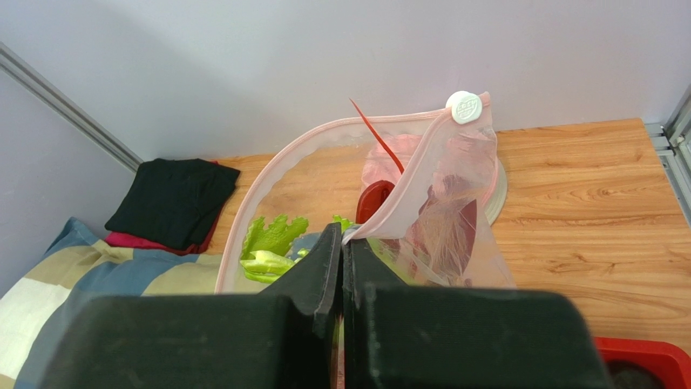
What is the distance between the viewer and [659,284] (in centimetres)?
45.9

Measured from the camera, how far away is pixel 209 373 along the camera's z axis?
0.030 meters

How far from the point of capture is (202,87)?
2.277ft

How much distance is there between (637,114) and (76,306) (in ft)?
3.210

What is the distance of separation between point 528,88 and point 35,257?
3.390 ft

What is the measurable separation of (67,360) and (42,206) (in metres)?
0.961

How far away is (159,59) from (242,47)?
17.8 cm

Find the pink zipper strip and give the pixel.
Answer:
(405,117)

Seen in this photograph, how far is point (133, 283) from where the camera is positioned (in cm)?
53.9

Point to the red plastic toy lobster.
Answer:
[377, 199]

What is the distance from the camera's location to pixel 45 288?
60.4 cm

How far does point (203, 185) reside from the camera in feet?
2.582

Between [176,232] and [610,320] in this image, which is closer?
[610,320]

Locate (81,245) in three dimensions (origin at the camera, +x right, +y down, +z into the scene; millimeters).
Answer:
(-566, 114, 751)

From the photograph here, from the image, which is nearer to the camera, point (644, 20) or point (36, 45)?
point (644, 20)

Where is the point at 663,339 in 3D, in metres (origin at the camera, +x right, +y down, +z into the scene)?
(0.399, 0.181, 0.427)

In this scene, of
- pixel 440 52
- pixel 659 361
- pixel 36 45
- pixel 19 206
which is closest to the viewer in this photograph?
pixel 659 361

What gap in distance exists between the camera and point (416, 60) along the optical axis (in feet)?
1.878

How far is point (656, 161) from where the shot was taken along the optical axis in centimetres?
55.0
